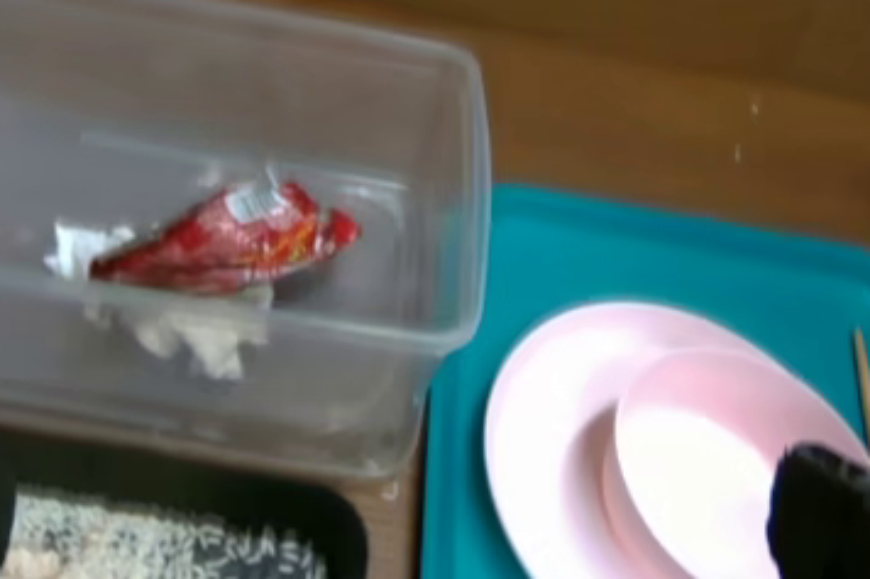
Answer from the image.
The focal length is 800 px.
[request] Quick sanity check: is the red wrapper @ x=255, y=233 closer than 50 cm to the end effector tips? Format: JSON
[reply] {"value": true}
